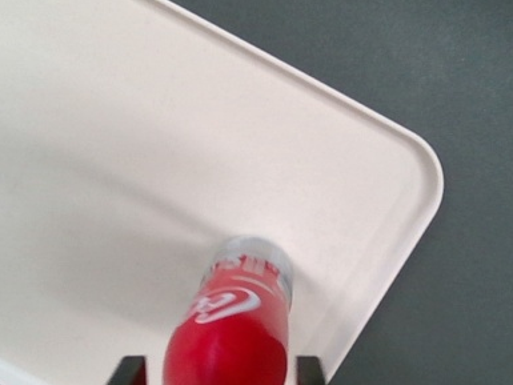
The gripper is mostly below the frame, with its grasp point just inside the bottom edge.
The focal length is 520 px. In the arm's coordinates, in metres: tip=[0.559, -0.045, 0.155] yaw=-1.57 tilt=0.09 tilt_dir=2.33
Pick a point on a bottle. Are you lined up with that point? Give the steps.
Bottle: pixel (228, 339)
Spot straight below the gripper: (213, 382)
Gap right in the image: about 0.003 m
Gap up in the image: about 0.007 m
Image right, in the arm's axes = (cos(yaw), sin(yaw)) = (cos(-1.57), sin(-1.57)) = (0.001, -1.000)
Image up, in the arm's axes = (-sin(yaw), cos(yaw)) = (1.000, 0.001)
Move = gap right * image right + gap up * image up = 0.003 * (0.001, -1.000) + 0.007 * (1.000, 0.001) = (0.007, -0.003) m
Goal = tip + move = (0.559, -0.045) + (0.007, -0.003) = (0.566, -0.048) m
Length of the move = sqrt(0.007^2 + (-0.003)^2) = 0.008 m
Lined up (within 0.02 m)? 0.008 < 0.02, so yes
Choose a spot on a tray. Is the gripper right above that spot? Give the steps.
Tray: pixel (15, 152)
Spot straight below the gripper: (213, 382)
Gap right in the image: about -0.134 m
Gap up in the image: about 0.058 m
Image right, in the arm's axes = (cos(yaw), sin(yaw)) = (cos(-1.57), sin(-1.57)) = (0.001, -1.000)
Image up, in the arm's axes = (-sin(yaw), cos(yaw)) = (1.000, 0.001)
Move = gap right * image right + gap up * image up = -0.134 * (0.001, -1.000) + 0.058 * (1.000, 0.001) = (0.058, 0.134) m
Goal = tip + move = (0.559, -0.045) + (0.058, 0.134) = (0.617, 0.089) m
Length of the move = sqrt(0.058^2 + 0.134^2) = 0.146 m
Lined up (within 0.02 m)? 0.146 >= 0.02, so no
